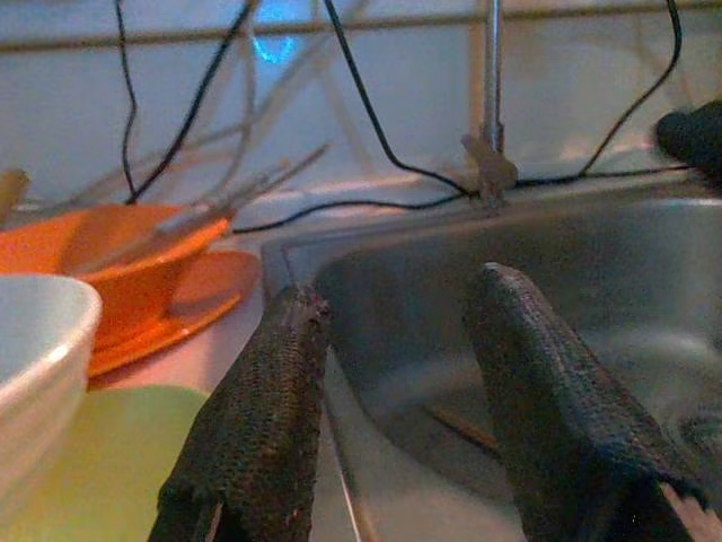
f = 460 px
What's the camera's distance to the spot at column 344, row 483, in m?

That's 0.165m.

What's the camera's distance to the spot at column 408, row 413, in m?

That's 0.455m.

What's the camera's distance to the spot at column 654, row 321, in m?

That's 0.522m.

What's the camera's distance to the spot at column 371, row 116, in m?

That's 0.429m.

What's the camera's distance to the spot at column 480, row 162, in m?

That's 0.463m.

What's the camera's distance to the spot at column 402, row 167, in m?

That's 0.461m.

